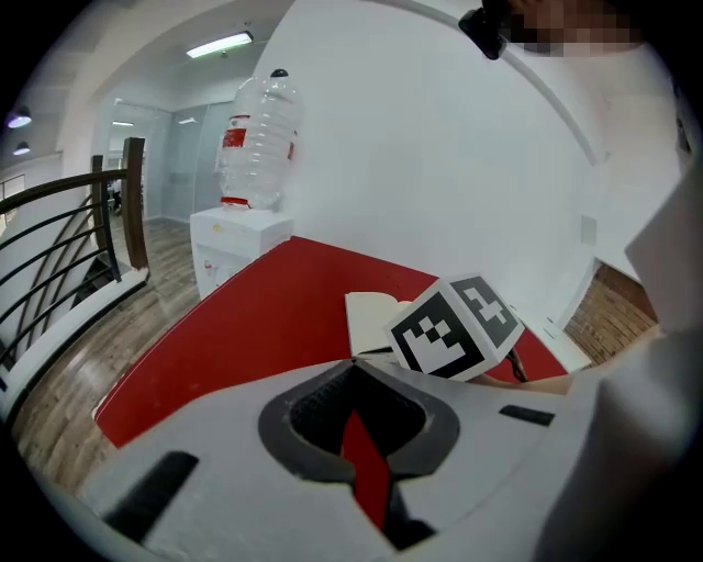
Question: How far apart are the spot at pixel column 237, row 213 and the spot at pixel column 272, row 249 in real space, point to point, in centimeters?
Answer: Around 17.5 centimetres

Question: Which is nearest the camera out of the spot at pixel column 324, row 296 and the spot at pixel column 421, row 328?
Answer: The spot at pixel column 421, row 328

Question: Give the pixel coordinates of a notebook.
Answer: column 368, row 312

